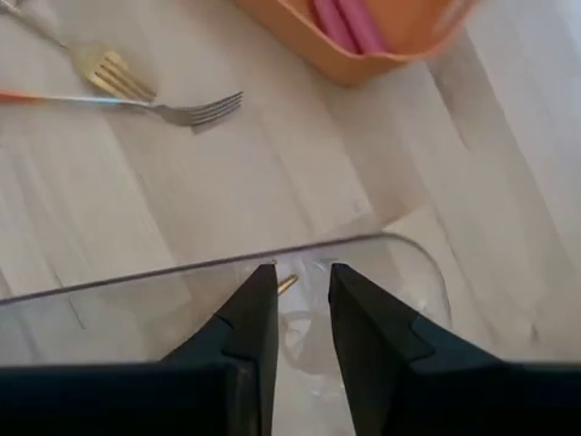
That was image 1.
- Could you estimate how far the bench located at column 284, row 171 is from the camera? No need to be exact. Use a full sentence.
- The bench located at column 284, row 171 is at a depth of 278 mm.
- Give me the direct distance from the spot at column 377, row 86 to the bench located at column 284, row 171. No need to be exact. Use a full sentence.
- From the spot at column 377, row 86 to the bench located at column 284, row 171 it is 98 mm.
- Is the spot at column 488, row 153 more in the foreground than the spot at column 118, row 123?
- no
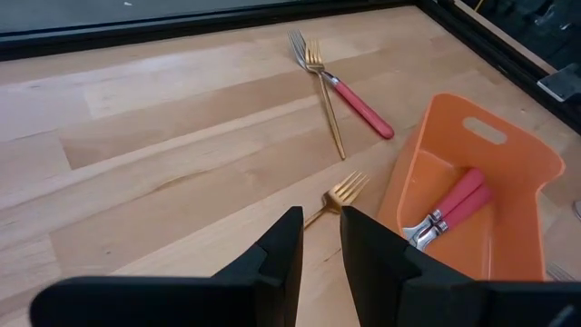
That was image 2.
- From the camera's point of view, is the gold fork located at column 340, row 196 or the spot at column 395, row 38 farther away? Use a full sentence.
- Between the spot at column 395, row 38 and the gold fork located at column 340, row 196, the one lying at greater depth is the spot at column 395, row 38.
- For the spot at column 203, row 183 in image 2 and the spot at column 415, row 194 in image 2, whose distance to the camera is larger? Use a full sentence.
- Checking the spot at column 203, row 183 in image 2 against the spot at column 415, row 194 in image 2, the farther from the camera turns out to be the spot at column 415, row 194 in image 2.
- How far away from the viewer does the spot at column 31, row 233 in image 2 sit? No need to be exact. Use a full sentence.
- From the look of it, the spot at column 31, row 233 in image 2 is 200 mm from the camera.
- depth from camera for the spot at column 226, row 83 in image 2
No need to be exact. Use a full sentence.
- From the look of it, the spot at column 226, row 83 in image 2 is 329 mm from the camera.
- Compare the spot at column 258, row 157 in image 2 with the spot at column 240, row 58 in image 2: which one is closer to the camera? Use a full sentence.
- Checking the spot at column 258, row 157 in image 2 against the spot at column 240, row 58 in image 2, the one with less depth is the spot at column 258, row 157 in image 2.
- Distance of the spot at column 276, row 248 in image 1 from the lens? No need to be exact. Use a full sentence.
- The distance from the camera to the spot at column 276, row 248 in image 1 is 274 mm.
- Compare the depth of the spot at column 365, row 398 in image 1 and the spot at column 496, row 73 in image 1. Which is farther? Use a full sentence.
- When the spot at column 365, row 398 in image 1 and the spot at column 496, row 73 in image 1 are compared by camera distance, the farther is the spot at column 496, row 73 in image 1.
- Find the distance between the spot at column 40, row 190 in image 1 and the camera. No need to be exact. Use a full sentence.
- From where the picture was taken, the spot at column 40, row 190 in image 1 is about 237 mm away.
